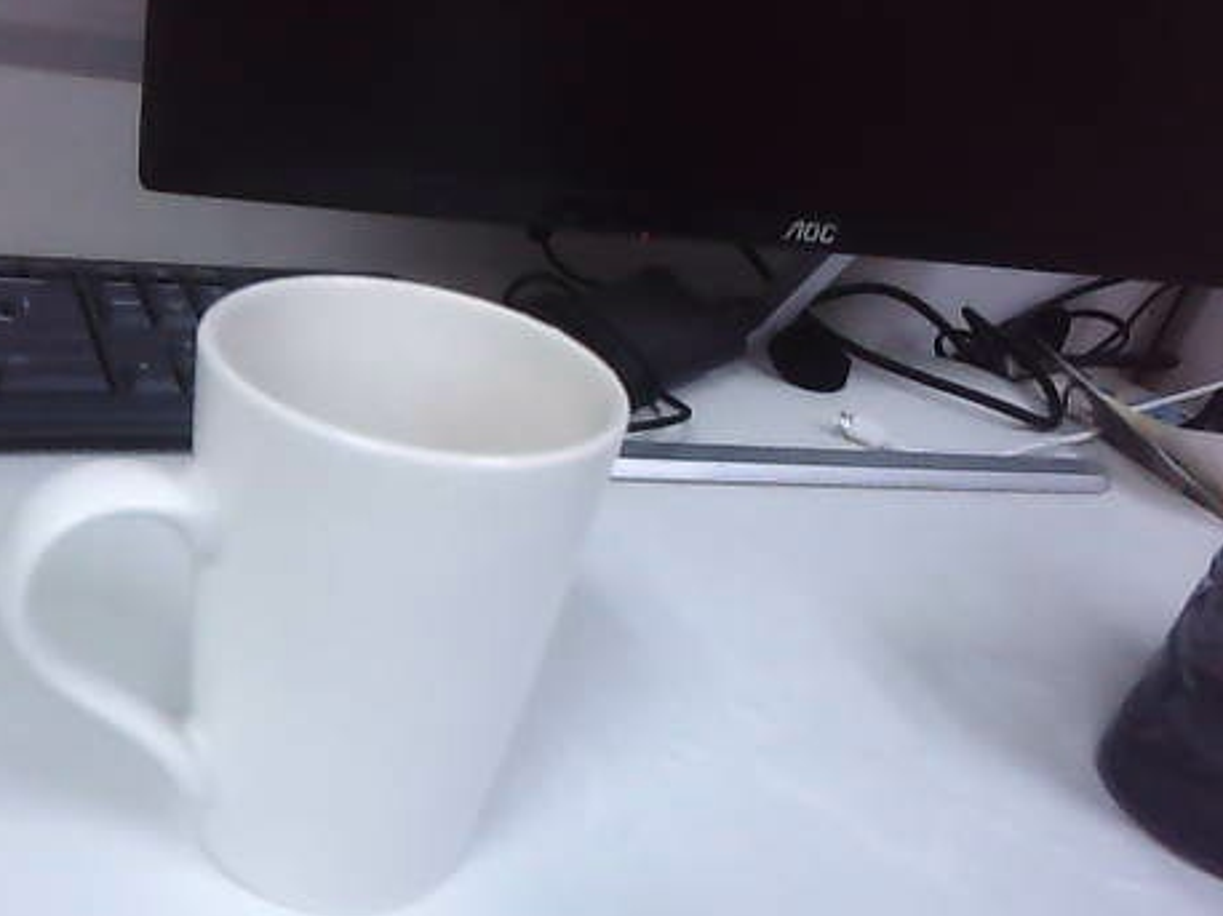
> Before I do anything, I need to know how wide the white cup is. Give it in meters. Return JSON.
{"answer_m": 0.101}
> Give me the depth of the white cup. Give it in meters. Return JSON.
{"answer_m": 0.208}
